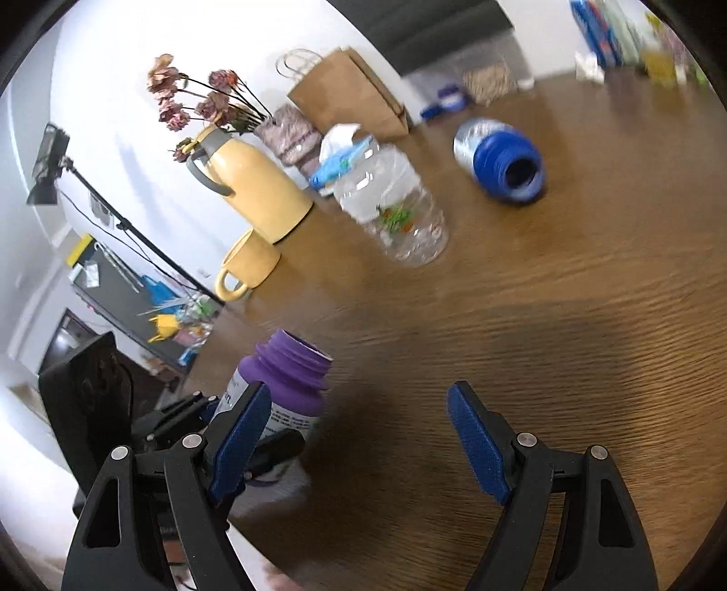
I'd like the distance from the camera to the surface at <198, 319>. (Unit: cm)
172.0 cm, roughly.

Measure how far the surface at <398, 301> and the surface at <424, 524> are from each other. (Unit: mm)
Just about 168 mm.

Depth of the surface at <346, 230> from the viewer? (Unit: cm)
The camera is 38.8 cm from the surface at <346, 230>.

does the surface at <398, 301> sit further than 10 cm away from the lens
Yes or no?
Yes

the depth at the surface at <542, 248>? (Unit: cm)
It's roughly 16.3 cm from the lens.

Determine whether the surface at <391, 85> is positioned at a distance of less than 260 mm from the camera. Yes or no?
No

